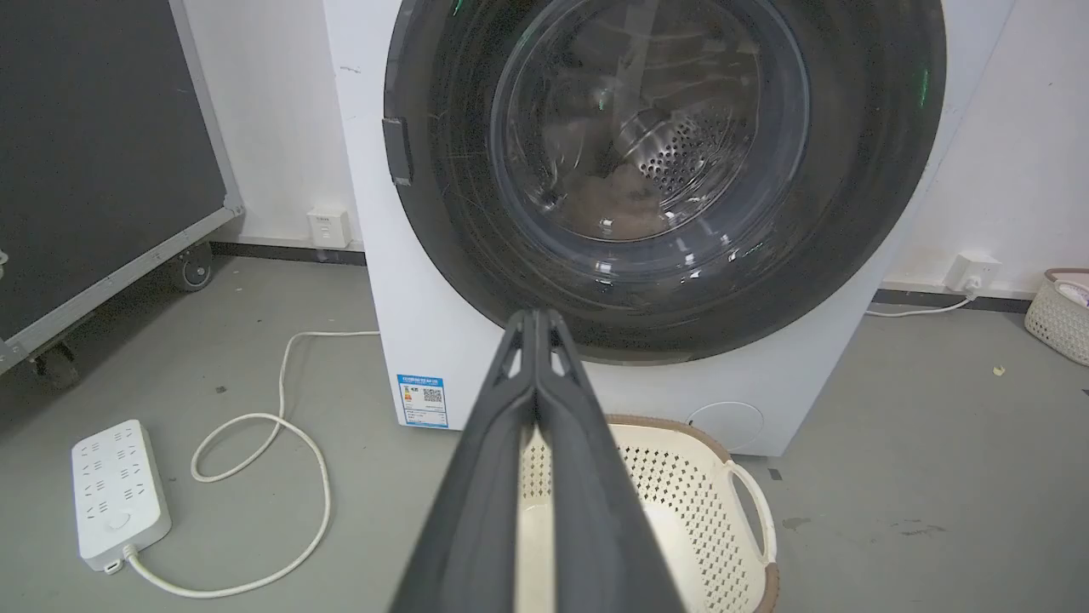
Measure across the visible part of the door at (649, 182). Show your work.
Real span ≈ 49.1 cm
Edges: (395, 182), (917, 182)
Apparent span = 917 - 395 = 522 px
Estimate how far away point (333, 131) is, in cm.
97.6
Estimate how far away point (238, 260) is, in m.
1.185
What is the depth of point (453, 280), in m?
0.478
